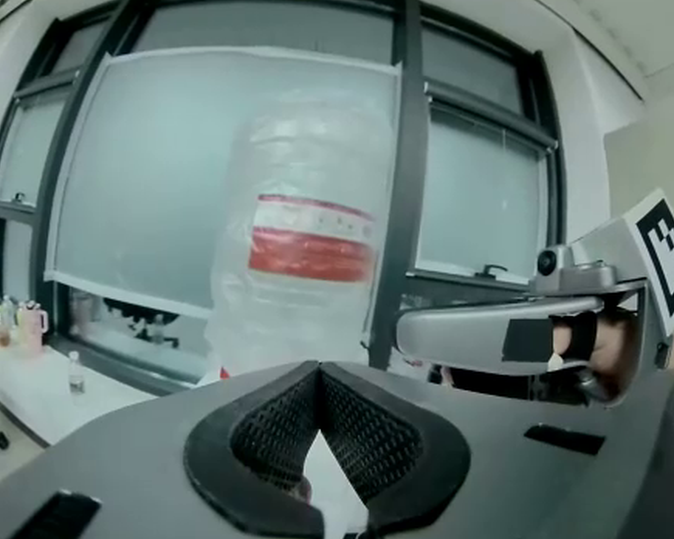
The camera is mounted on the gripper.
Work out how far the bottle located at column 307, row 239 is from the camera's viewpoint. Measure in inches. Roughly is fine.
11 inches

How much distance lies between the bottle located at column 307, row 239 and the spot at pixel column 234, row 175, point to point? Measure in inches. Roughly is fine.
6 inches

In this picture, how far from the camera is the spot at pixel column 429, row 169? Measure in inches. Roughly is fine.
36 inches

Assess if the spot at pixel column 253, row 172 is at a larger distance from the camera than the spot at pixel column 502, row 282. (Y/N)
N

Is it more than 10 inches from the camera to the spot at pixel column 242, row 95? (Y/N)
Y

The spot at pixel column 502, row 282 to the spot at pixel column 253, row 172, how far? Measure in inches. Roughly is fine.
42 inches

